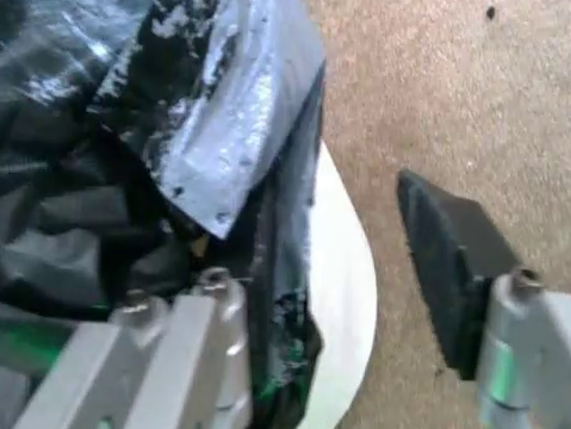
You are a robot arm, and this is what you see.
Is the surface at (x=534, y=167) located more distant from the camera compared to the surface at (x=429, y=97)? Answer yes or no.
No
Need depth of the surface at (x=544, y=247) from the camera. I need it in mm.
Roughly 283mm from the viewpoint.
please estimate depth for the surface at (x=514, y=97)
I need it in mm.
Looks like 324mm.
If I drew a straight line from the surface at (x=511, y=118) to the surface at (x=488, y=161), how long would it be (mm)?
Around 35mm, point to point.
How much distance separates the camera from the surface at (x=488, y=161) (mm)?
About 319mm from the camera.
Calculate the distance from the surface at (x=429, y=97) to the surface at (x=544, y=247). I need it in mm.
Roughly 140mm in a straight line.
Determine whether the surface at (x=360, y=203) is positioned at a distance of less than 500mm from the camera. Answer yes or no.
Yes
